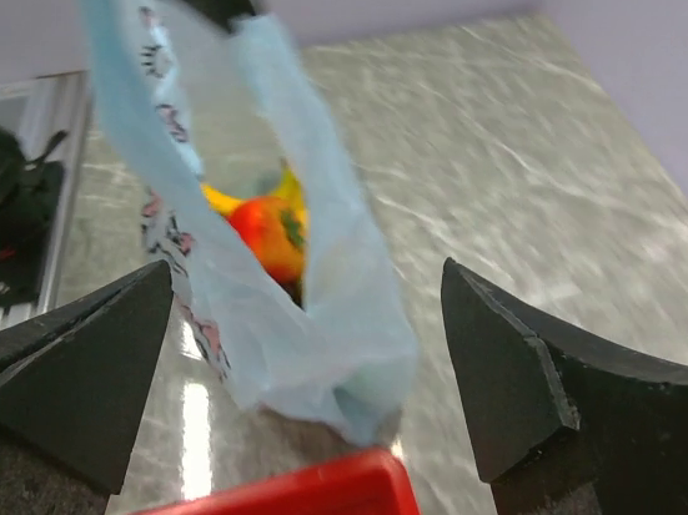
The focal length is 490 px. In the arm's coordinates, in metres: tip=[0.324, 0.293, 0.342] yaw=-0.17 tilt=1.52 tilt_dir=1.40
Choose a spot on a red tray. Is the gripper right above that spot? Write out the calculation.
Red tray: at (367, 483)
Spot straight below the gripper: (339, 467)
Error right in the image ~ 0.022 m
Error up in the image ~ -0.020 m
Image right, in the arm's axes = (cos(yaw), sin(yaw)) = (cos(-0.17), sin(-0.17)) = (0.986, -0.169)
Image up, in the arm's axes = (-sin(yaw), cos(yaw)) = (0.169, 0.986)
Move = error right * image right + error up * image up = 0.022 * (0.986, -0.169) + (-0.020) * (0.169, 0.986) = (0.018, -0.023) m
Goal = tip + move = (0.324, 0.293) + (0.018, -0.023) = (0.342, 0.270) m
Distance to move = sqrt(0.018**2 + (-0.023)**2) = 0.029 m
Lined up (within 0.02 m)? 0.029 >= 0.02, so no
